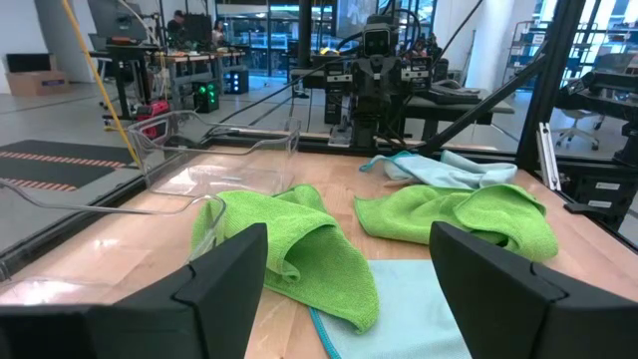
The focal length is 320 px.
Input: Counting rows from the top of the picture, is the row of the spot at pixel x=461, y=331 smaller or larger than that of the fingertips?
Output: Larger
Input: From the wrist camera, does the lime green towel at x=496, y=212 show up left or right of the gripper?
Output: right
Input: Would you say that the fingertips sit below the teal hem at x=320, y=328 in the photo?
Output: Nope
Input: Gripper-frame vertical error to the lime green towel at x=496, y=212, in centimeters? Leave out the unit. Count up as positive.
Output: -12.0
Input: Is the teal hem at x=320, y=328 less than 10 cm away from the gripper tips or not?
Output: Nope
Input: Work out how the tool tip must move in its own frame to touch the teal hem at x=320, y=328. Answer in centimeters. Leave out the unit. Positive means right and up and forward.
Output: -1.2, -16.3, 12.8
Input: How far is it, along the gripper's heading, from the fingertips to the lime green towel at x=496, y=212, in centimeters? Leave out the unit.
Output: 27.7
